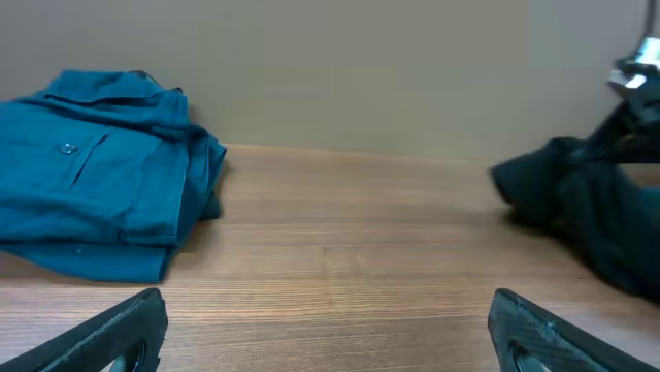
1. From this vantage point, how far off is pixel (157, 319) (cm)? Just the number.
9.0
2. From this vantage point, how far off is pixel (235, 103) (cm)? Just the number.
56.2
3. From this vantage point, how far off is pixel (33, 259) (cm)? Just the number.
29.5
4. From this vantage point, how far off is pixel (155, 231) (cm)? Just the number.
30.6
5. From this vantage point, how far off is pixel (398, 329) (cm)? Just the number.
30.4
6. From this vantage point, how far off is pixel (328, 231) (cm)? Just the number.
41.5
